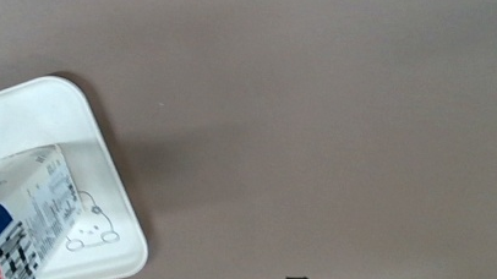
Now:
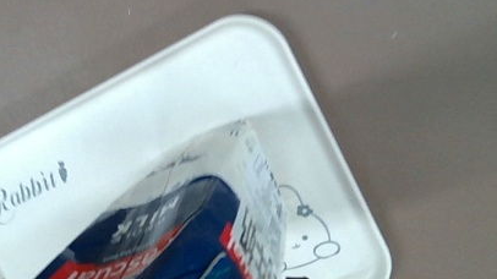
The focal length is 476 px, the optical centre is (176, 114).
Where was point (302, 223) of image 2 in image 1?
[94, 217]
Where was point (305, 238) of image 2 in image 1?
[96, 227]
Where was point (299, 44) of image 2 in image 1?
[98, 100]
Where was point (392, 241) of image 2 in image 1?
[152, 237]
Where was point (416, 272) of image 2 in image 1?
[167, 257]
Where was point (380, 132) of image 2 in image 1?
[148, 166]
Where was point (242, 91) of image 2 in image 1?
[57, 125]
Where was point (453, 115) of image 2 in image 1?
[195, 162]
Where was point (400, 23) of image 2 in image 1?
[165, 98]
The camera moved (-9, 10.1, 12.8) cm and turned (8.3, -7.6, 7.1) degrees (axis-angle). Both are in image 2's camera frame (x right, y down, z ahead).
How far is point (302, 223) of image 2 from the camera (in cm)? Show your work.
Same point in image 1: (94, 217)
Lens distortion: small
Corrected for the turn = (94, 217) rotated by (-8.3, 7.6, -7.1) degrees = (174, 296)
Parallax in x = 174 - 302 = -128 px
Pixels from centre = 174 - 176 = -2 px
Depth = (focal length * move right - pixels from centre * move ahead) / parallax = (476 * (-9) - (-2) * 12.8) / (-128) = (-4284 - (-25.6)) / (-128) = -4258.4 / (-128) = 33.3 cm
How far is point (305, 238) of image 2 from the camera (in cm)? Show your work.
Same point in image 1: (96, 227)
Lens distortion: small
Corrected for the turn = (96, 227) rotated by (-8.3, 7.6, -7.1) degrees = (177, 307)
Parallax in x = 177 - 305 = -128 px
Pixels from centre = 177 - 176 = 1 px
Depth = (focal length * move right - pixels from centre * move ahead) / parallax = (476 * (-9) - 1 * 12.8) / (-128) = (-4284 - 12.8) / (-128) = -4296.8 / (-128) = 33.6 cm
